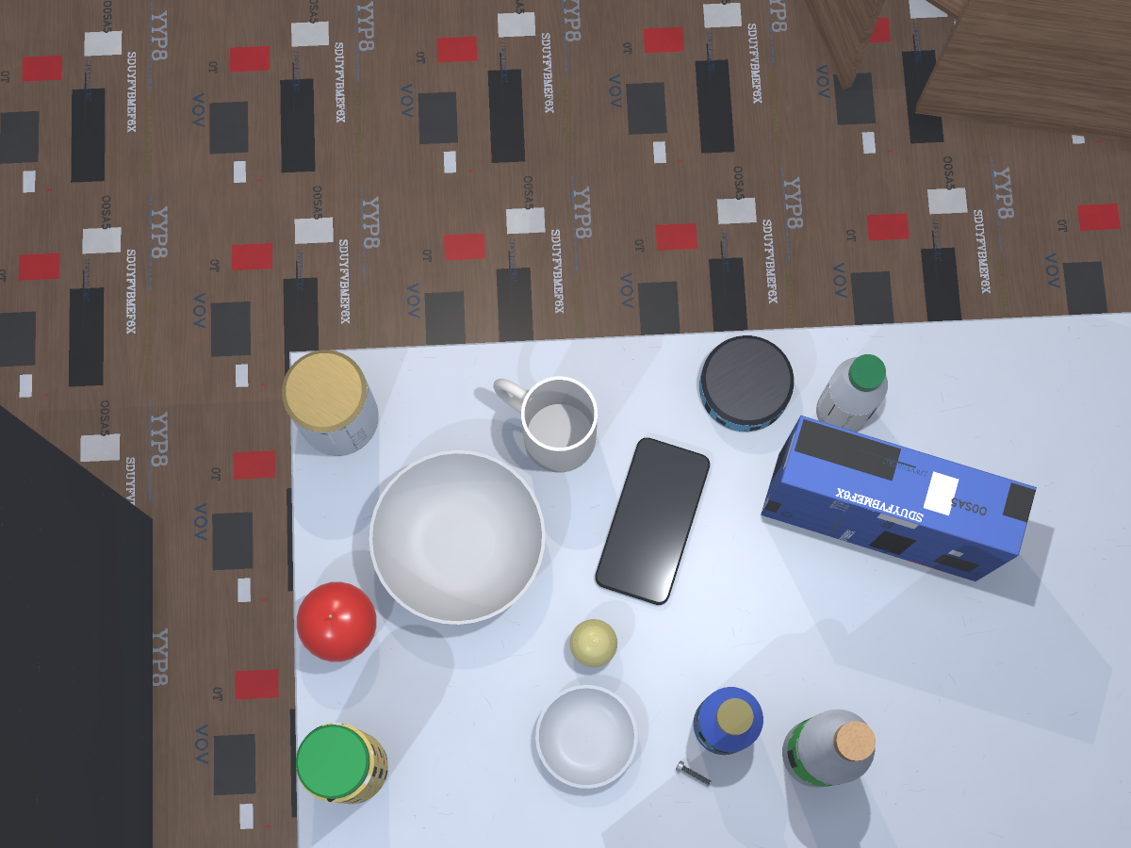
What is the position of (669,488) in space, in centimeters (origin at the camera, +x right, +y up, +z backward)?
(9.5, -5.9, -166.1)

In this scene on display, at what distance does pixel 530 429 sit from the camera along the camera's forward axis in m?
1.677

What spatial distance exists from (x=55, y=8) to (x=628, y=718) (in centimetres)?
167.0

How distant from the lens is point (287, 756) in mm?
2509

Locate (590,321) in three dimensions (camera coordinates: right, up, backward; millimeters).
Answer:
(36, 149, -2645)

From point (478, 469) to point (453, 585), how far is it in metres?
0.107

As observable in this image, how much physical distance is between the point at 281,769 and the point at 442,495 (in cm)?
98.1

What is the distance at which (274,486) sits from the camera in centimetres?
259.2

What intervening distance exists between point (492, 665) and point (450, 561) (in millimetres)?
102

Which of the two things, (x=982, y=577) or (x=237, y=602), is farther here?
(x=237, y=602)

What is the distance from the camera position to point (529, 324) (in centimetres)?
264.4

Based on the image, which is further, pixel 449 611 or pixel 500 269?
pixel 500 269

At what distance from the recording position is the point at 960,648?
1.637 metres

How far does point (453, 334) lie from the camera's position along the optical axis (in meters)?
2.640

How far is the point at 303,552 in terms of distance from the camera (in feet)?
5.434

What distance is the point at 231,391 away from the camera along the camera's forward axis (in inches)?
103.24

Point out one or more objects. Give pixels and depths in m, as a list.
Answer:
- box (897,500): 1.501 m
- can (746,383): 1.654 m

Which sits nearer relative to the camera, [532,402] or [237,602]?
[532,402]
